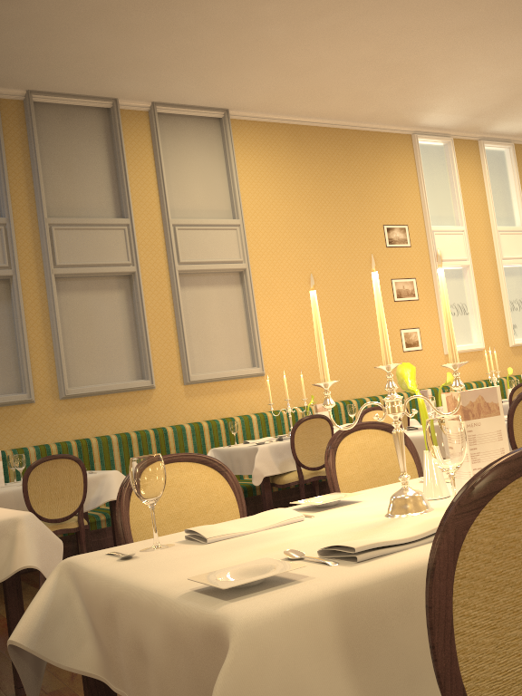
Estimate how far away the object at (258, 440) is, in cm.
769.4
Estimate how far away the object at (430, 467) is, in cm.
219.9
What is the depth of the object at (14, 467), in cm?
648.4
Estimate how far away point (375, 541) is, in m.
1.575
